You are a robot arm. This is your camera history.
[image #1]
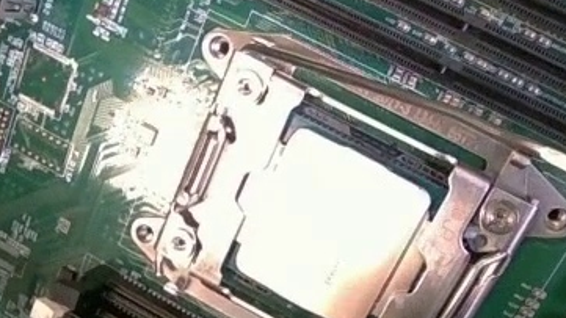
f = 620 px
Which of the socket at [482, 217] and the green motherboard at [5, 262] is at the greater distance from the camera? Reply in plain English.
That would be the green motherboard.
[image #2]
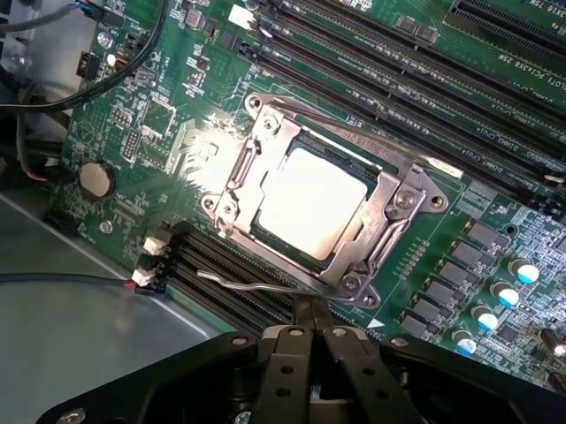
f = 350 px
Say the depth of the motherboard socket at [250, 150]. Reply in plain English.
Approximately 0.163m.
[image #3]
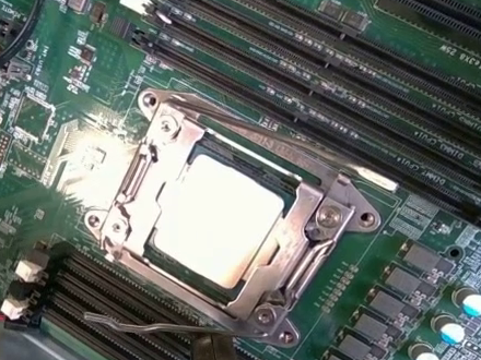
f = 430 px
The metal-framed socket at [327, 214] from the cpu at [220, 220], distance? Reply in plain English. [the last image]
Looks like 0.039m.
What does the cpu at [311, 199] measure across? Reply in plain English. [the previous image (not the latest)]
Best guess: 0.043m.
